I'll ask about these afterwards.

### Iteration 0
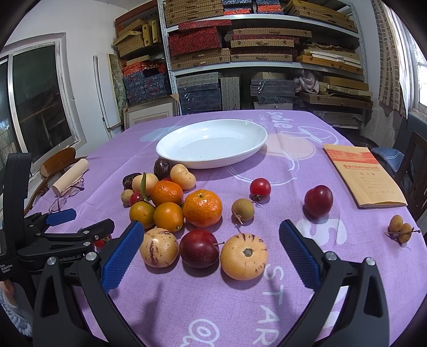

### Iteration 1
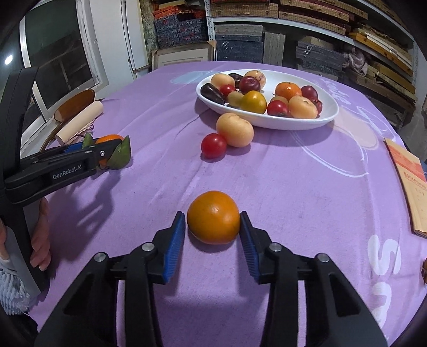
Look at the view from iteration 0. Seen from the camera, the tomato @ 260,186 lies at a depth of 8 inches.
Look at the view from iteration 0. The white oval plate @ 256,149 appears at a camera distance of 11 inches.
